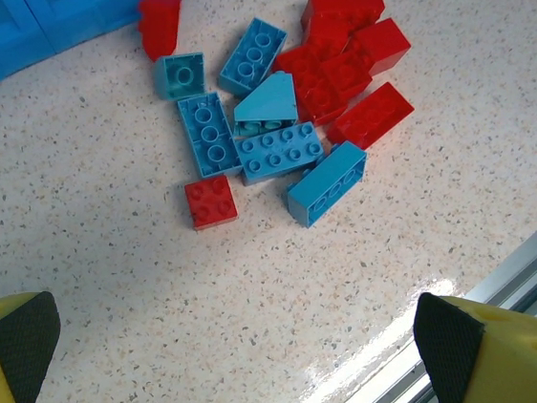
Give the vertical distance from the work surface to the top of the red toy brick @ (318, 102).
Its top is 2.3 cm up.
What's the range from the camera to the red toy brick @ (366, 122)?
It's roughly 29.1 cm from the lens.
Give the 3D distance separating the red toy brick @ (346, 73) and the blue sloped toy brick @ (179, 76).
Approximately 13.5 cm.
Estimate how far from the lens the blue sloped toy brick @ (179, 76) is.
The camera is 28.8 cm from the blue sloped toy brick @ (179, 76).
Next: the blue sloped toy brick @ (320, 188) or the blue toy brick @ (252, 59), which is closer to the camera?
Looks like the blue sloped toy brick.
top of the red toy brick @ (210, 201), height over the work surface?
It reaches 2.2 cm.
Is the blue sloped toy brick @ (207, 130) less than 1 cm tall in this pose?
No
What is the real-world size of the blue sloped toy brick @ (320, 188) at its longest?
It comes to about 6.9 cm.
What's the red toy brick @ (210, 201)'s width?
Around 3.1 cm, I'd say.
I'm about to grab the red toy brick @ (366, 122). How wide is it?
3.1 cm
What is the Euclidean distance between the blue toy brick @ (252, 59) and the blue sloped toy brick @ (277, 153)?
Best guess: 8.5 cm.
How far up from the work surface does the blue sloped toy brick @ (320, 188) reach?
I'd say 3.4 cm.
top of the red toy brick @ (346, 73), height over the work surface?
It reaches 2.4 cm.
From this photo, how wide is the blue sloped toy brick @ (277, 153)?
Something like 3.2 cm.
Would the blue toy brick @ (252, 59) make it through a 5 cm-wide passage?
Yes
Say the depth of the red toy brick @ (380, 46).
30.2 cm from the camera.
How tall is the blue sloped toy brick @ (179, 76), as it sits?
It stands 3.1 cm high.
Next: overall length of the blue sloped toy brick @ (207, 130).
Around 6.3 cm, longest side.
